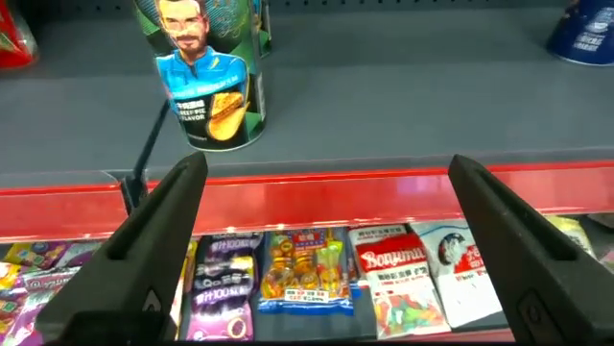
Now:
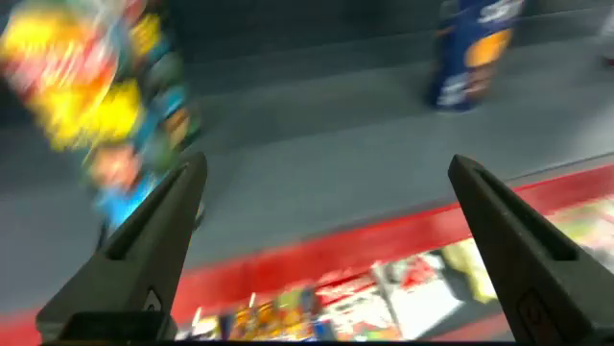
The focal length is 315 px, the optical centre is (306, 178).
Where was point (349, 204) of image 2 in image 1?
[437, 142]
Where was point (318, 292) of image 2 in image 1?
[363, 255]
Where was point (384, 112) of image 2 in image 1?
[489, 54]
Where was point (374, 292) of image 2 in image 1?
[421, 269]
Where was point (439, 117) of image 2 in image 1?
[565, 68]
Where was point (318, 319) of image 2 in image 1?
[357, 283]
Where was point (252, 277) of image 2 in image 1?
[308, 201]
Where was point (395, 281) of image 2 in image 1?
[446, 261]
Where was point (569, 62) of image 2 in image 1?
out of view
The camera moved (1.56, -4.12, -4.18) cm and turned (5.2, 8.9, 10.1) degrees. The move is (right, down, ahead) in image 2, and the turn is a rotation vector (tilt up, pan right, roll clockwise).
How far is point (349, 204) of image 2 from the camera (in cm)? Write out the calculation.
Match in image 1: (437, 142)
Lens distortion: small
Corrected for the turn = (437, 142) rotated by (-5.2, -8.9, -10.1) degrees = (377, 155)
Disparity in y = 155 - 204 = -49 px
Pixels from centre = 155 - 178 = -23 px
Depth = (focal length * move down - pixels from centre * move ahead) / disparity = (315 * (-4.12) - (-23) * (-4.18)) / (-49) = (-1297.8 - 96.14) / (-49) = -1393.94 / (-49) = 28.4 cm
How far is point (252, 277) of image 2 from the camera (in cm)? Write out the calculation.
Match in image 1: (308, 201)
Lens distortion: small
Corrected for the turn = (308, 201) rotated by (-5.2, -8.9, -10.1) degrees = (265, 234)
Disparity in y = 234 - 277 = -43 px
Pixels from centre = 234 - 178 = 56 px
Depth = (focal length * move down - pixels from centre * move ahead) / disparity = (315 * (-4.12) - 56 * (-4.18)) / (-43) = (-1297.8 - (-234.08)) / (-43) = -1063.72 / (-43) = 24.7 cm
